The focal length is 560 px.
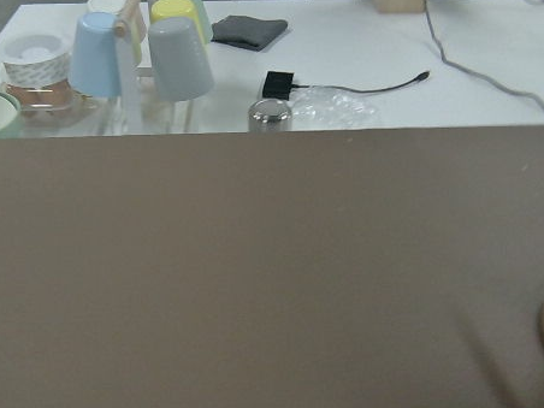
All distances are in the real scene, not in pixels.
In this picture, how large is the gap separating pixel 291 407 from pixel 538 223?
0.881 ft

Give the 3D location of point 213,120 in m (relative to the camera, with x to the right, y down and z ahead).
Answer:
(-0.083, -0.118, 0.793)

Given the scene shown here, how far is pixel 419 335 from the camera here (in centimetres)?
37.7

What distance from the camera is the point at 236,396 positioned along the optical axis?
337 millimetres

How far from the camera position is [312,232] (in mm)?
454

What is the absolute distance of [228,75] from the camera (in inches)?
35.73

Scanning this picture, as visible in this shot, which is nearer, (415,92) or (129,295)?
(129,295)

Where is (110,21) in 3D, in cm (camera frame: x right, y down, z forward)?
(-19.2, -21.7, 65.3)

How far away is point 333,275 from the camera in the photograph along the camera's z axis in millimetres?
419

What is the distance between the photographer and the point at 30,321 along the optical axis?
1.231ft

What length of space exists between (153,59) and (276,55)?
0.340 metres

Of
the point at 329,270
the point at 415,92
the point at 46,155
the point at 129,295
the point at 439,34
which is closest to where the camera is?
the point at 129,295

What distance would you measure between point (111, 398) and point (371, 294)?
190 mm

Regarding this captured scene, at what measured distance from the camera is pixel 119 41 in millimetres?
634

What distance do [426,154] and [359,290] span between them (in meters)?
0.197

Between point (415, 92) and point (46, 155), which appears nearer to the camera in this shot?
point (46, 155)

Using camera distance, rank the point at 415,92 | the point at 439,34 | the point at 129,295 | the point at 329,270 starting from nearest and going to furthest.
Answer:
1. the point at 129,295
2. the point at 329,270
3. the point at 415,92
4. the point at 439,34

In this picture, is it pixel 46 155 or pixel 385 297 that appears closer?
pixel 385 297

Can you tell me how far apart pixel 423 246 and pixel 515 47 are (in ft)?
2.355

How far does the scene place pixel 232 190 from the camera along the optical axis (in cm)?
49.6

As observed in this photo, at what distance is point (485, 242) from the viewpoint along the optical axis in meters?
0.450

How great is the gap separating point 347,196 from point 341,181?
0.078ft

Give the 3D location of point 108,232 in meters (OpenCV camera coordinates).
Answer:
(-0.132, 0.023, 0.448)
